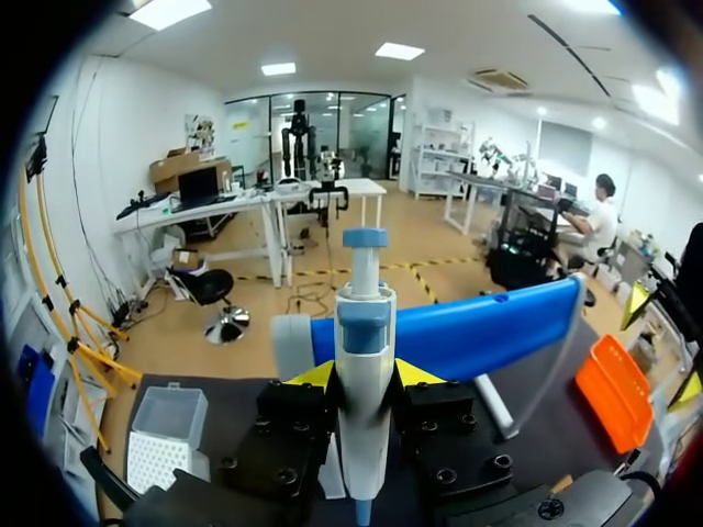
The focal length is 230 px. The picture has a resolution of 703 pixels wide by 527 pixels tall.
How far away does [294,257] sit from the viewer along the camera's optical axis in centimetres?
220.6

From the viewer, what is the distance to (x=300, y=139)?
2.37m

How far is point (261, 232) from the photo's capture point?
2661mm

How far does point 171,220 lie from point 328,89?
4.70 meters

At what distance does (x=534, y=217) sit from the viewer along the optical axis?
54.23 inches

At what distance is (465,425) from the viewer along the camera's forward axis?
0.198 feet

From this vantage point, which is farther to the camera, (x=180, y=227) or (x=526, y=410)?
(x=180, y=227)

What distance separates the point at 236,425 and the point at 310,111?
561.2 cm

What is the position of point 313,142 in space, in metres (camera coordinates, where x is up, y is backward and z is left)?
(1.616, -2.496, 0.595)

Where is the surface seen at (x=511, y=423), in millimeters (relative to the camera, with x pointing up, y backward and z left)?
(-250, -269, -249)

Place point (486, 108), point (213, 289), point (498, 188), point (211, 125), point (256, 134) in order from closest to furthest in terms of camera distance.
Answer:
point (213, 289)
point (498, 188)
point (211, 125)
point (486, 108)
point (256, 134)

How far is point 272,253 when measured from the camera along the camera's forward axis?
1.62m

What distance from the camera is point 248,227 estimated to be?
278.5 cm

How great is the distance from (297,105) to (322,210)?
55.88 inches

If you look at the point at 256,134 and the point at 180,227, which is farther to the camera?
the point at 256,134

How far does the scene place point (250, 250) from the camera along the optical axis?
6.777 feet

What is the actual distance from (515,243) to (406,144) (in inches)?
142.56

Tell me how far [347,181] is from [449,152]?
323.9 centimetres

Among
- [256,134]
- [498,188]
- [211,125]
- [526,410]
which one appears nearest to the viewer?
[526,410]

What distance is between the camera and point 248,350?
128.5cm

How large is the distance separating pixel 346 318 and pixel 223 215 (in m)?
3.42

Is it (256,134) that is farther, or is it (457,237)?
(256,134)

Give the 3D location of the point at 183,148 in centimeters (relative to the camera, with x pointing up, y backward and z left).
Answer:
(184.7, -230.9, 263.1)
